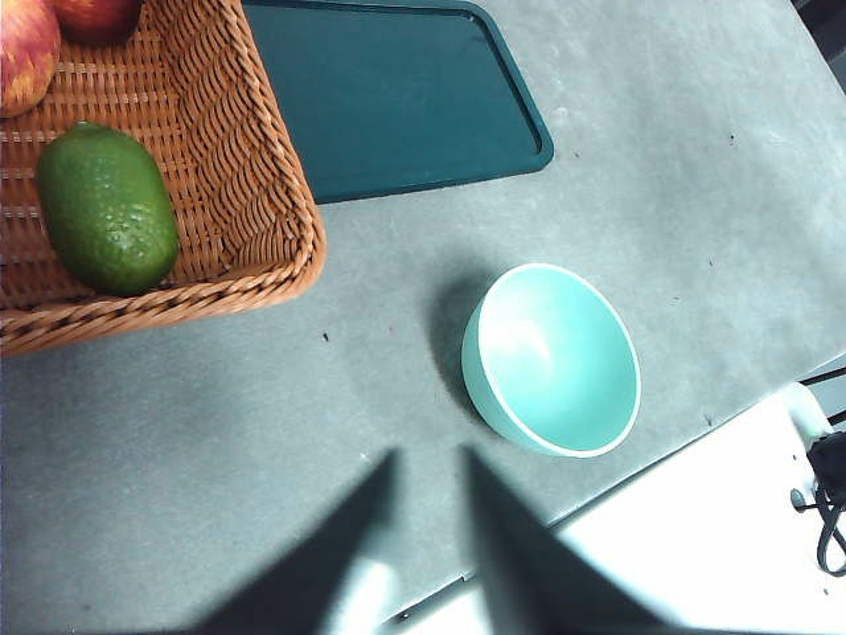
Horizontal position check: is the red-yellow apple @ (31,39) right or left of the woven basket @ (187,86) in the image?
Left.
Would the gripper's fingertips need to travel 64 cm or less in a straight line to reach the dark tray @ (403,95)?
Yes.
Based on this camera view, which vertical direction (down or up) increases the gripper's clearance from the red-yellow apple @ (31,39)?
Down.
